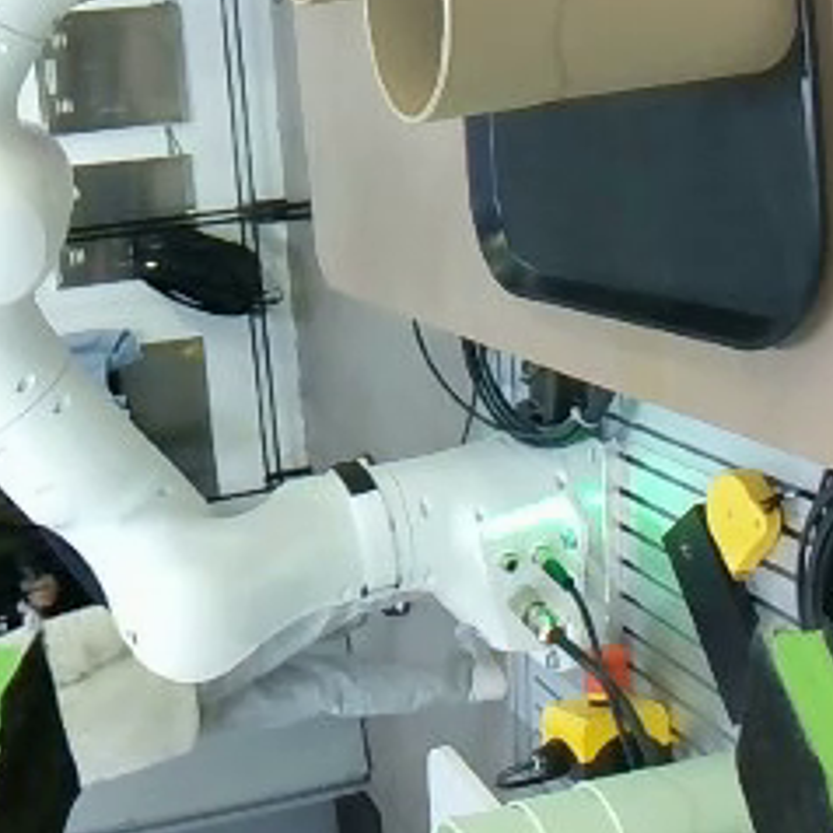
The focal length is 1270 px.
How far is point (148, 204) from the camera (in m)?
4.348
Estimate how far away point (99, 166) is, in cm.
427.4
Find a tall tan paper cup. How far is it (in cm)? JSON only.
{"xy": [498, 1], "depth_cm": 42.4}
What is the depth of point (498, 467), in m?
1.031
